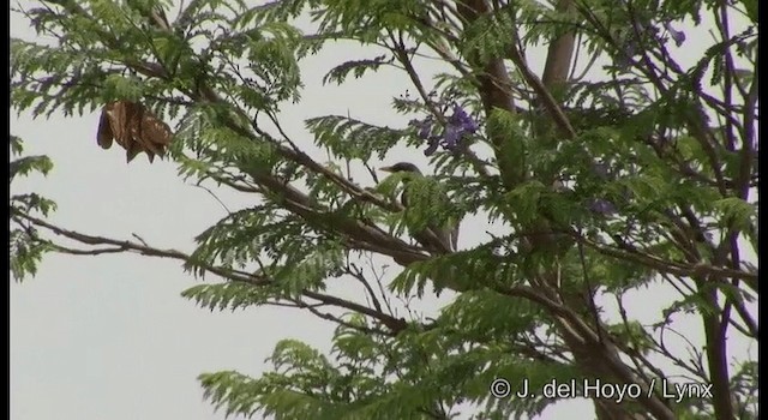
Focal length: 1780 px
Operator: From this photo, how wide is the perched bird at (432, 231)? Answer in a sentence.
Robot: It measures about 0.09 metres.
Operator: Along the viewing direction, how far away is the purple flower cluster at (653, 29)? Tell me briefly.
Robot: Maybe 2.96 metres.
